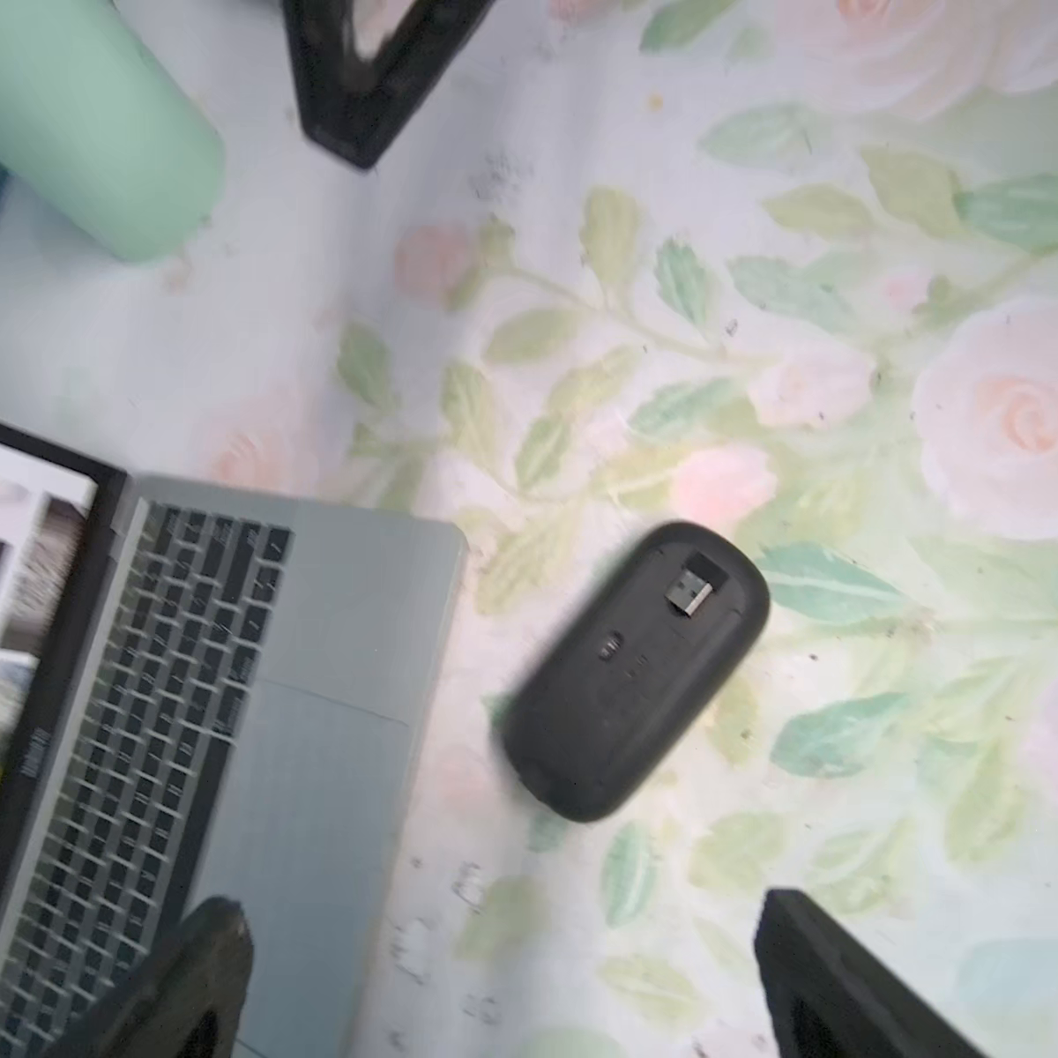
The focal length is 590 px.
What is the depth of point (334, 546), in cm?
28.0
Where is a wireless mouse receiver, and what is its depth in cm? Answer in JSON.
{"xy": [696, 591], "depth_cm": 21.2}
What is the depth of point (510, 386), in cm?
27.7
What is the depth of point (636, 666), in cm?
21.3
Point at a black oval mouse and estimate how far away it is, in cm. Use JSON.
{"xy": [637, 669], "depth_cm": 21.3}
